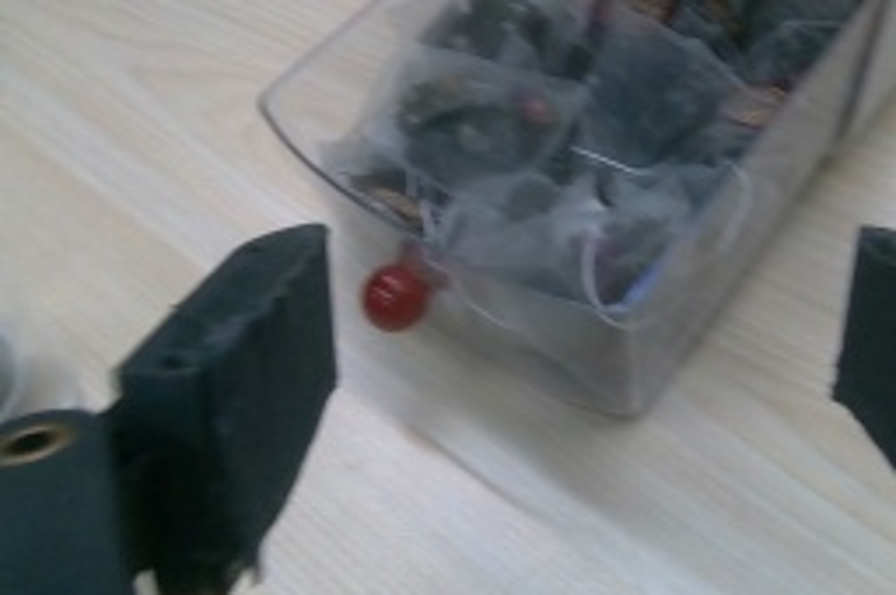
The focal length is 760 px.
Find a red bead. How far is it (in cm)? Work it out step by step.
Location: (397, 292)
Endpoints: (397, 264), (397, 330)
Span in the image = 330 − 264 = 66 px
Real span ≈ 1.7 cm
Depth = focal length × real span / span in the image = 760 × 1.7 / 66 = 19.6 cm
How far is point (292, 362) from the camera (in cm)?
8.4
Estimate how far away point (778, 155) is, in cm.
19.4
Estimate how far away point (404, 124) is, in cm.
20.9
